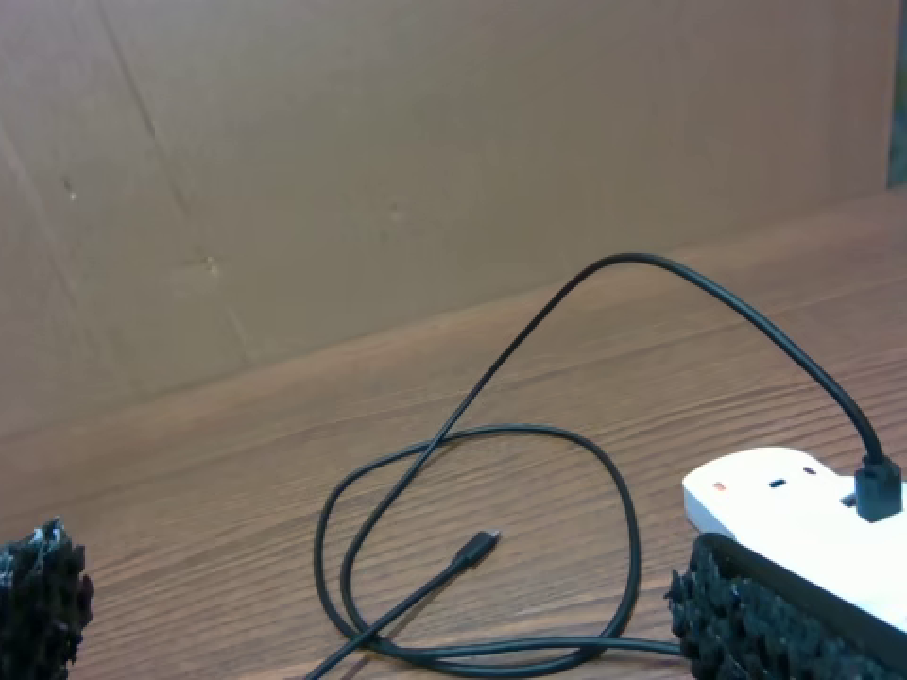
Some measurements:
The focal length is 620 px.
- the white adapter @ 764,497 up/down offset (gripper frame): 115 mm down
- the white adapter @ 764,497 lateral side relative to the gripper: Right
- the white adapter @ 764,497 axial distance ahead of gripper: 157 mm
